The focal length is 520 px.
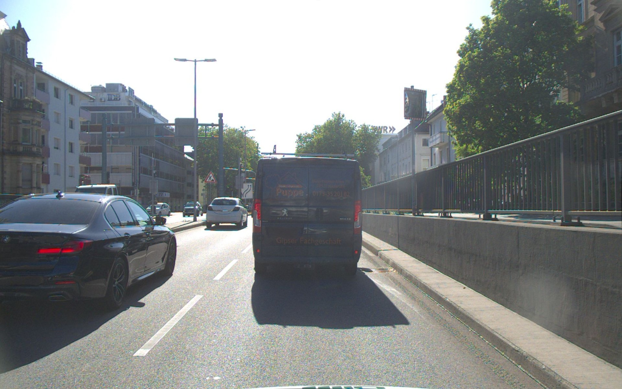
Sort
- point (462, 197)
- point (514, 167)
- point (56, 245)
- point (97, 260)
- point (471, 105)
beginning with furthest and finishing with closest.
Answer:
point (471, 105) → point (462, 197) → point (514, 167) → point (97, 260) → point (56, 245)

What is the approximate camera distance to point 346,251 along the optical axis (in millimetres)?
9343

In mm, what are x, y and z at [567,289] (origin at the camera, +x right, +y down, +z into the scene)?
(2471, 922, 5135)

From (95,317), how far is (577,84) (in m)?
26.6

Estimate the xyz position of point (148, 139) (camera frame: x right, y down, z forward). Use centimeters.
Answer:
(-1246, -366, 3882)

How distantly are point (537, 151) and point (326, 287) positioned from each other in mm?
4012

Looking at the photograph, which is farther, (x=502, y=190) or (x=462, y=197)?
(x=462, y=197)

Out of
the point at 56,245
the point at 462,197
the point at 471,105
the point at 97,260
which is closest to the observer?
the point at 56,245

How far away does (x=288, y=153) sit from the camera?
9696 mm

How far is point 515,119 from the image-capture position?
26541 mm

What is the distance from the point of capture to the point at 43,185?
55798 mm

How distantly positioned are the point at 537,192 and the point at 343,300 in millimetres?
3044

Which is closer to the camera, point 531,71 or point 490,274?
point 490,274

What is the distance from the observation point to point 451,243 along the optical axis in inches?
354

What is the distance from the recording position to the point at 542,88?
26.5 metres

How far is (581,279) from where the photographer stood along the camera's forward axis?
16.0ft

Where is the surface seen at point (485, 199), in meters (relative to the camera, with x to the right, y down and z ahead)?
(2.70, 0.13, 8.34)

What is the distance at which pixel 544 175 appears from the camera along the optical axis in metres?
6.34

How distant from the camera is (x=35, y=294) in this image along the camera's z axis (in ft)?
16.7

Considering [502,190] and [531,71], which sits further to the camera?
[531,71]

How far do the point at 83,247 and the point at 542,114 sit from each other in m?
24.9

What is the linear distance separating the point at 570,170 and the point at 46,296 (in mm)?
5679

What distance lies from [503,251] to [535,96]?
21.6 meters
